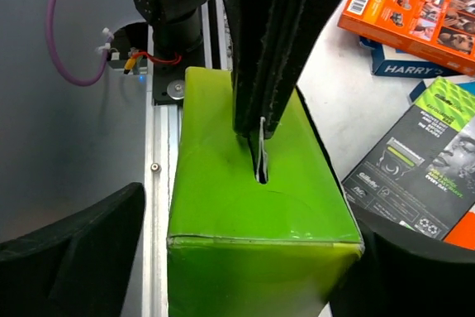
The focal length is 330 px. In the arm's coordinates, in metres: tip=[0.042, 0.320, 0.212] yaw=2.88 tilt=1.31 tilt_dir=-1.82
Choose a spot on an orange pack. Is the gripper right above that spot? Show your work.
Orange pack: at (441, 26)
Going straight down, the gripper lands at: (219, 184)
Gap right in the picture ≈ 0.259 m
Gap up in the picture ≈ 0.250 m
Picture right, in the arm's axes = (cos(yaw), sin(yaw)) = (cos(2.88), sin(2.88)) = (-0.966, 0.259)
Picture up, in the arm's axes = (-sin(yaw), cos(yaw)) = (-0.259, -0.966)
Move = gap right · picture right + gap up · picture up = 0.259 · (-0.966, 0.259) + 0.250 · (-0.259, -0.966) = (-0.315, -0.174) m
Target = tip + move = (0.042, 0.320) + (-0.315, -0.174) = (-0.273, 0.146) m
Length of the move = √((-0.315)² + (-0.174)²) = 0.360 m
Lined up (within 0.02 m)? 0.360 ≥ 0.02, so no
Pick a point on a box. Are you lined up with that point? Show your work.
Box: at (421, 178)
Going straight down, the gripper lands at: (219, 184)
Gap right in the picture ≈ 0.180 m
Gap up in the picture ≈ 0.052 m
Picture right, in the arm's axes = (cos(yaw), sin(yaw)) = (cos(2.88), sin(2.88)) = (-0.966, 0.259)
Picture up, in the arm's axes = (-sin(yaw), cos(yaw)) = (-0.259, -0.966)
Move = gap right · picture right + gap up · picture up = 0.180 · (-0.966, 0.259) + 0.052 · (-0.259, -0.966) = (-0.187, -0.004) m
Target = tip + move = (0.042, 0.320) + (-0.187, -0.004) = (-0.145, 0.316) m
Length of the move = √((-0.187)² + (-0.004)²) = 0.187 m
Lined up (within 0.02 m)? 0.187 ≥ 0.02, so no
